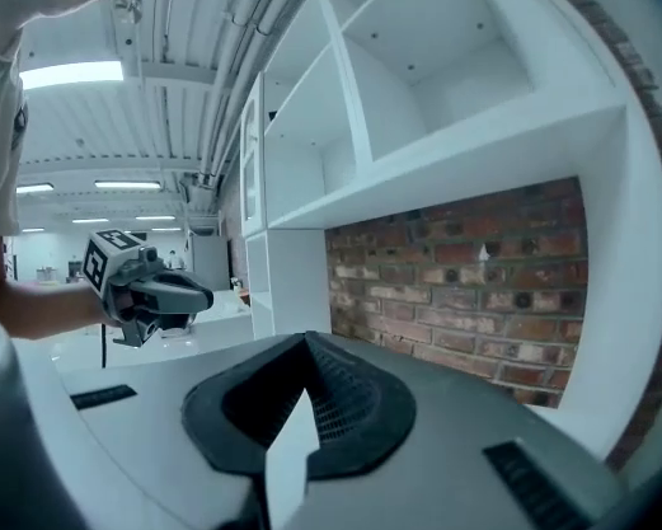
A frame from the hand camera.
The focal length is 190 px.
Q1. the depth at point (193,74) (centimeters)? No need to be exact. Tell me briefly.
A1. Measured from the camera, point (193,74) is 97 cm away.

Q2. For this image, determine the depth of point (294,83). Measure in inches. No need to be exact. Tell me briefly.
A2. Relative to the camera, point (294,83) sits at a depth of 24 in.

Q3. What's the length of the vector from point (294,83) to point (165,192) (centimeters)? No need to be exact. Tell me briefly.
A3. The segment joining point (294,83) and point (165,192) has a length of 474 cm.

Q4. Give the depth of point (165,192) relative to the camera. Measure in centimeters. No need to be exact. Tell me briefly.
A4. The estimated depth of point (165,192) from the camera is 336 cm.

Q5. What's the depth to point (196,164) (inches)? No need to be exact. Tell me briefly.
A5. The camera is separated from point (196,164) by 104 in.

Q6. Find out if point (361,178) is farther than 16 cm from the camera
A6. yes

